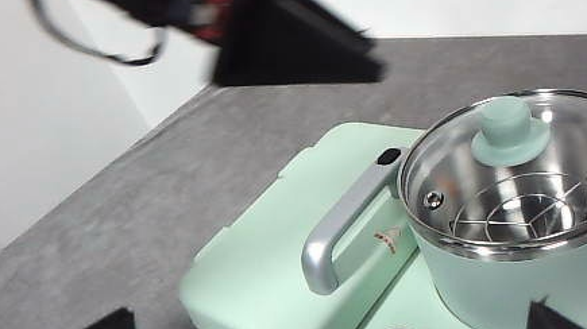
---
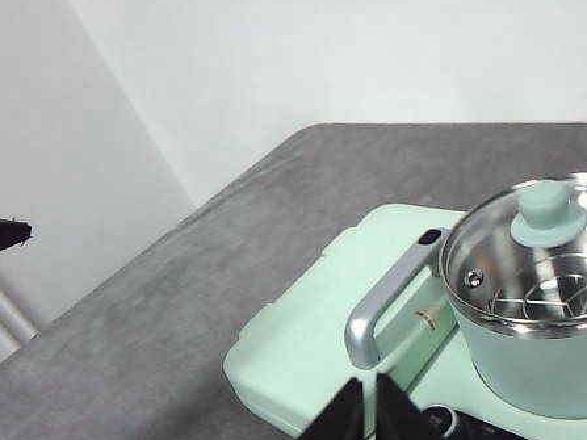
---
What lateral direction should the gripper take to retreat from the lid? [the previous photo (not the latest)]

left

